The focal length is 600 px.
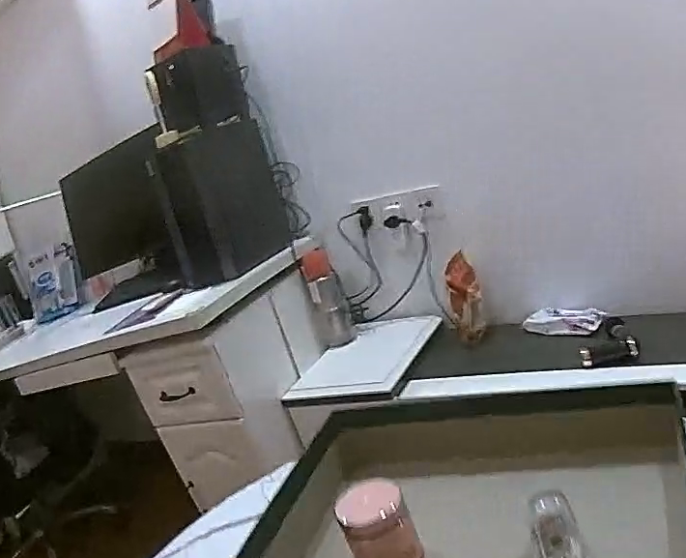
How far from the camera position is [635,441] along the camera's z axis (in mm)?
391

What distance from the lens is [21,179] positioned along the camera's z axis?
2.199 metres

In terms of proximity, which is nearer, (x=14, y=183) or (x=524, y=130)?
(x=524, y=130)

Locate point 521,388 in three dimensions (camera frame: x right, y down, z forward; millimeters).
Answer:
(363, 219, 1164)

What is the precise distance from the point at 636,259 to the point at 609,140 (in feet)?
0.989

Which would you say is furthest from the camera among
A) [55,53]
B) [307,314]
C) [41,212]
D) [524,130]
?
[41,212]

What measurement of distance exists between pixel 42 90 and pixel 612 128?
194.4 cm

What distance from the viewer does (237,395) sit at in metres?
1.301

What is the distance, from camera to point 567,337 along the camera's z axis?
1.318 meters

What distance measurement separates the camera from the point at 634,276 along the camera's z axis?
4.398 feet

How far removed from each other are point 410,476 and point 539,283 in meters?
1.102

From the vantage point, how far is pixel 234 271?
144.4 centimetres

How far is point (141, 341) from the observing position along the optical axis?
4.360 feet

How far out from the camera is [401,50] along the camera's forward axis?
4.671ft

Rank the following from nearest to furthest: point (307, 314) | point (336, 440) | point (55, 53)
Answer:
1. point (336, 440)
2. point (307, 314)
3. point (55, 53)

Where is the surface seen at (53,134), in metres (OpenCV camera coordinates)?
(-1.107, -0.605, 2.043)

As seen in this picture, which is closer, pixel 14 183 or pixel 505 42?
pixel 505 42

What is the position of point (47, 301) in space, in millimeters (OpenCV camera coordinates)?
(-1200, 12, 2217)

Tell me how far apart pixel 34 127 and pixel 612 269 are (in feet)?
6.880

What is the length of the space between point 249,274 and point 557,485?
1115 millimetres

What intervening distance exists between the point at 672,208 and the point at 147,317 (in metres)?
1.267

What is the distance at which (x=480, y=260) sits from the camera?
1.507 m

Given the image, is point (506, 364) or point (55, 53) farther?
point (55, 53)
